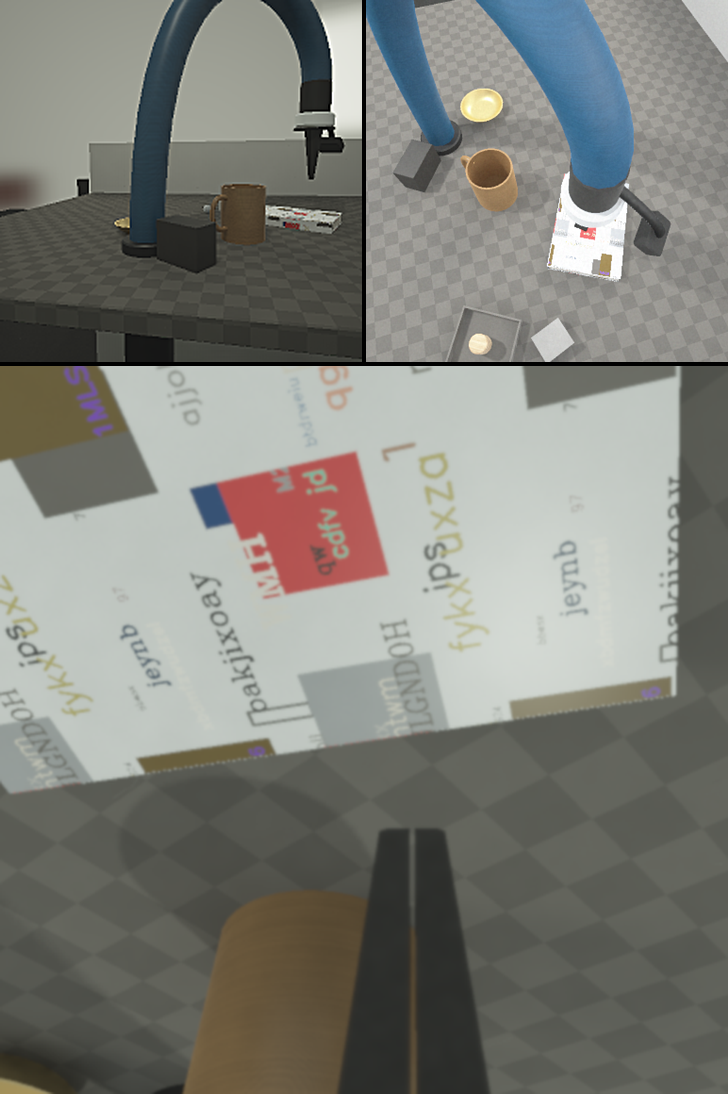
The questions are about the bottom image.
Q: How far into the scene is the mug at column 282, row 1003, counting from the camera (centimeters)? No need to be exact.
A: It's roughly 26 cm from the lens.
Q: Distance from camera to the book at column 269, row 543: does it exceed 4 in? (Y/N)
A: Y
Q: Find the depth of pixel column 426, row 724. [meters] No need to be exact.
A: 0.20 m from the camera.
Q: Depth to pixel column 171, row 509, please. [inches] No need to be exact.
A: Its depth is about 7 in.
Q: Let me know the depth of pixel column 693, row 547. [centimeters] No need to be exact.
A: I'd estimate 19 cm.
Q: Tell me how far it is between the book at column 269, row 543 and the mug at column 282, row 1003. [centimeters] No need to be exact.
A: Roughly 16 cm.
